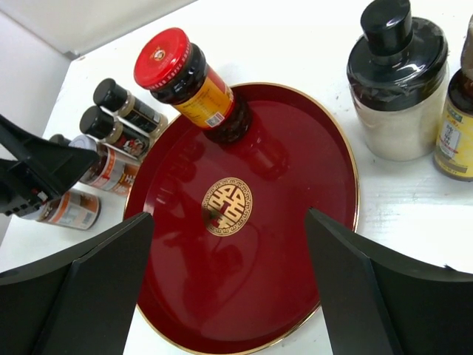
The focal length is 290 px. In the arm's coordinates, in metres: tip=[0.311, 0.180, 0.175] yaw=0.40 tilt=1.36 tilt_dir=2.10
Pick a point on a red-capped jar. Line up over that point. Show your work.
Red-capped jar: at (171, 66)
Spot straight below the gripper: (319, 262)
Gap right in the image ≈ -0.067 m
Gap up in the image ≈ 0.154 m
Image right, in the arm's axes = (cos(yaw), sin(yaw)) = (cos(0.40), sin(0.40)) = (0.921, 0.389)
Image up, in the arm's axes = (-sin(yaw), cos(yaw)) = (-0.389, 0.921)
Move = gap right × image right + gap up × image up = -0.067 × (0.921, 0.389) + 0.154 × (-0.389, 0.921) = (-0.122, 0.116) m
Target = tip + move = (0.311, 0.180) + (-0.122, 0.116) = (0.189, 0.296) m
Distance to move = √((-0.122)² + 0.116²) = 0.168 m
Lined up to begin with (within 0.02 m)? 0.168 ≥ 0.02, so no
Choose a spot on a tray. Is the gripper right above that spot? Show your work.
Tray: at (229, 288)
Spot straight below the gripper: (319, 262)
Gap right in the image ≈ -0.096 m
Gap up in the image ≈ -0.017 m
Image right, in the arm's axes = (cos(yaw), sin(yaw)) = (cos(0.40), sin(0.40)) = (0.921, 0.389)
Image up, in the arm's axes = (-sin(yaw), cos(yaw)) = (-0.389, 0.921)
Move = gap right × image right + gap up × image up = -0.096 × (0.921, 0.389) + (-0.017) × (-0.389, 0.921) = (-0.082, -0.053) m
Target = tip + move = (0.311, 0.180) + (-0.082, -0.053) = (0.229, 0.127) m
Distance to move = √((-0.082)² + (-0.053)²) = 0.098 m
Lined up (within 0.02 m)? 0.098 ≥ 0.02, so no
